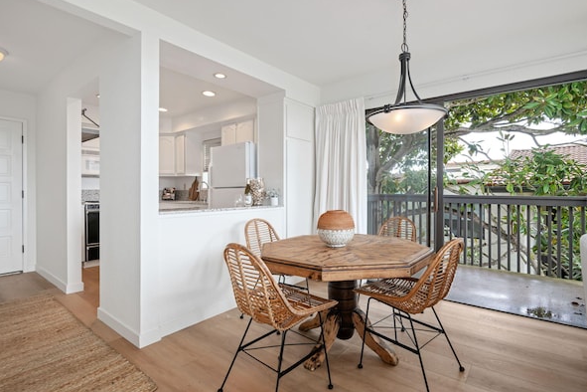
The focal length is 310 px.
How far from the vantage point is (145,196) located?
231 centimetres

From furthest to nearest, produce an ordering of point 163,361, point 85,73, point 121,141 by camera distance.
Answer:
point 85,73
point 121,141
point 163,361

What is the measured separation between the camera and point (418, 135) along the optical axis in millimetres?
3372

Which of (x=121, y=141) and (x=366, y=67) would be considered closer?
(x=121, y=141)

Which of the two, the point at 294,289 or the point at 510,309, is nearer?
the point at 294,289

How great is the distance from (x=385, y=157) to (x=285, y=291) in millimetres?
2238

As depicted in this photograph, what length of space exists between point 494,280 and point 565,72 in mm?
2403

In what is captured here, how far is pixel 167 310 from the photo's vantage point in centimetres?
250

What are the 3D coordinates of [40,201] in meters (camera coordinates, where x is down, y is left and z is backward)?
(0.07, 3.37, -4.20)

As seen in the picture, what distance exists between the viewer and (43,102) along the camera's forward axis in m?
4.10

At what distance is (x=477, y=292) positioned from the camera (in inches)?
132

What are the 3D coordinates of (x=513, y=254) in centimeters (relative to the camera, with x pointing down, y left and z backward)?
(82, -311, -431)

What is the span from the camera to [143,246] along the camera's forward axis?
231cm

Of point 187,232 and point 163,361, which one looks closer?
point 163,361

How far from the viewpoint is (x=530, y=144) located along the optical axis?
4.11m

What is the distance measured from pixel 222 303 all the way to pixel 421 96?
2.94 m

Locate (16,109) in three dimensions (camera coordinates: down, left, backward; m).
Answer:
(-1.17, 3.77, -4.28)

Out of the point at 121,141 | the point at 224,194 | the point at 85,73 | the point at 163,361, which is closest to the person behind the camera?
the point at 163,361

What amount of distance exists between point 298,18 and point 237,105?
227 cm

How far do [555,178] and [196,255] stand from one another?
4.40m

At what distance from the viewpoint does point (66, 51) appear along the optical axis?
299 centimetres

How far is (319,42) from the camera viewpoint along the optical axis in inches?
113

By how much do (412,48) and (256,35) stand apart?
1.49 metres
